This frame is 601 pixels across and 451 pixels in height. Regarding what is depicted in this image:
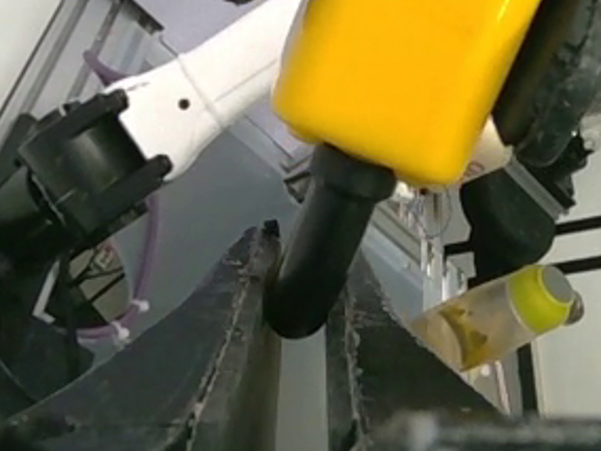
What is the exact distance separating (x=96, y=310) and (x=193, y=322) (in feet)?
1.918

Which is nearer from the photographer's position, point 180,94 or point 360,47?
point 360,47

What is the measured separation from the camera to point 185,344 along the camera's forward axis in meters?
0.098

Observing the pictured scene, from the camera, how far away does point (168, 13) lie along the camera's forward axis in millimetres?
875

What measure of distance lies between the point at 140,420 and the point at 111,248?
64.8 cm

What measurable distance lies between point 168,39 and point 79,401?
0.840 meters

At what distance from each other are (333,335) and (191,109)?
450 millimetres

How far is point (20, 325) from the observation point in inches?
24.27

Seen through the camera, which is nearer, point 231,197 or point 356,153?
point 356,153

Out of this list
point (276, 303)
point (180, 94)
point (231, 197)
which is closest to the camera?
point (276, 303)

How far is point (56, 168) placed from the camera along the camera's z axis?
539 mm

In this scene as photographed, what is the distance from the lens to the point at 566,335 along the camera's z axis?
9.634ft

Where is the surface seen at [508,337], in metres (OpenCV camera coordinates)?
(0.211, 0.112, 0.930)

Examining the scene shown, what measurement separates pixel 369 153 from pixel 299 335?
0.040m

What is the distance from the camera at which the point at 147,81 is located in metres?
0.535

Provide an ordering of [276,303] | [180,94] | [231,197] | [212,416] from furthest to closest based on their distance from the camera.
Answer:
[231,197]
[180,94]
[276,303]
[212,416]

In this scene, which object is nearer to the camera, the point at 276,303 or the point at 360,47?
the point at 360,47

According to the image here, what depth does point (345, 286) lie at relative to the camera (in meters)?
0.117

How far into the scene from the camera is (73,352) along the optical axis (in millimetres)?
644

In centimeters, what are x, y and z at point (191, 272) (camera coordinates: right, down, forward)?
(-9.0, 3.7, 77.4)

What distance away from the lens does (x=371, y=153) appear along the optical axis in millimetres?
94

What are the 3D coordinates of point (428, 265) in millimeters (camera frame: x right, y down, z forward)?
(153, 46, 1093)

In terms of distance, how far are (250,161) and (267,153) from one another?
31 mm
